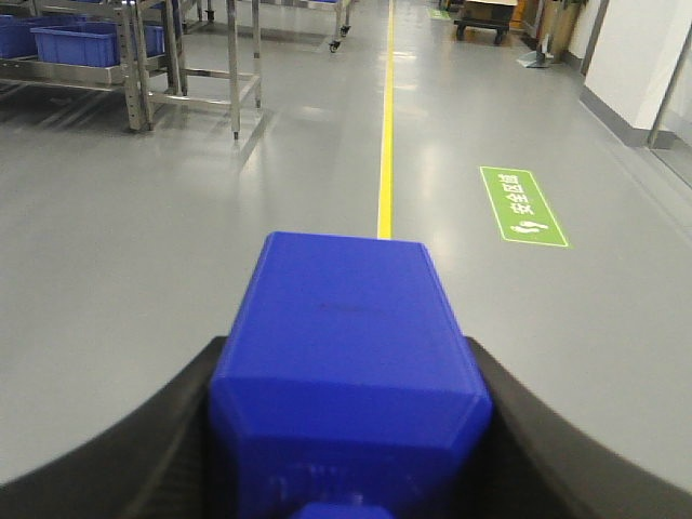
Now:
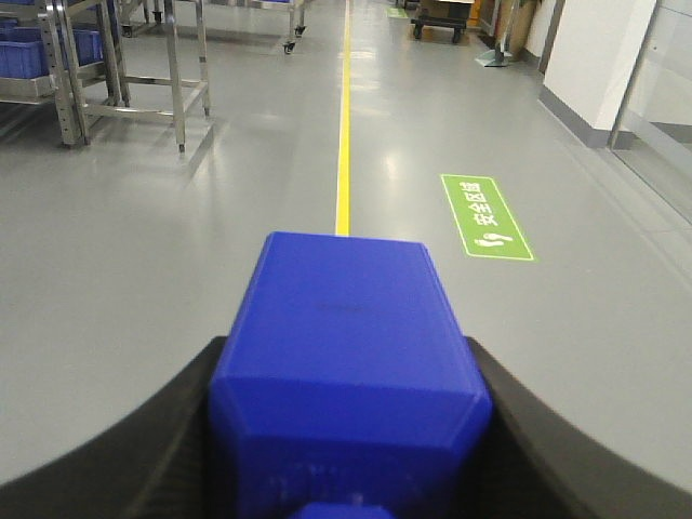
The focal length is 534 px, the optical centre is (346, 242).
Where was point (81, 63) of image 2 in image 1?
[148, 55]
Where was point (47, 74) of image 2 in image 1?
[118, 63]
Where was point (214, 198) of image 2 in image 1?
[266, 181]
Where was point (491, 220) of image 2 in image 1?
[527, 209]
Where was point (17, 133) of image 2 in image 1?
[87, 118]
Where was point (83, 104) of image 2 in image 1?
[149, 92]
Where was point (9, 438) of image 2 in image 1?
[95, 371]
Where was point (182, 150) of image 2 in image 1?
[236, 138]
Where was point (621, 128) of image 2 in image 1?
[661, 128]
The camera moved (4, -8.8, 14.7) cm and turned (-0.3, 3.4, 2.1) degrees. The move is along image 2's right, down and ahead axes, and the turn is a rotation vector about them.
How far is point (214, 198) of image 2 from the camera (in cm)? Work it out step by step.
Match in image 1: (266, 181)
Lens distortion: small
Without the rotation = (266, 181) rotated by (0.3, -3.4, -2.1) degrees = (231, 181)
Parallax in x = 231 − 214 = 17 px
Pixels from centre = 231 − 346 = -115 px
Depth = (focal length × move right − pixels from centre × move ahead) ÷ parallax = (534 × 4 − (-115) × 14.7) ÷ 17 = (2136 − (-1690.5)) ÷ 17 = 3826.5 ÷ 17 = 225.1 cm
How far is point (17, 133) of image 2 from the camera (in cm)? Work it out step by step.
Match in image 1: (87, 118)
Lens distortion: small
Without the rotation = (87, 118) rotated by (0.3, -3.4, -2.1) degrees = (42, 122)
Parallax in x = 42 − 17 = 25 px
Pixels from centre = 42 − 346 = -304 px
Depth = (focal length × move right − pixels from centre × move ahead) ÷ parallax = (534 × 4 − (-304) × 14.7) ÷ 25 = (2136 − (-4468.8)) ÷ 25 = 6604.8 ÷ 25 = 264.2 cm
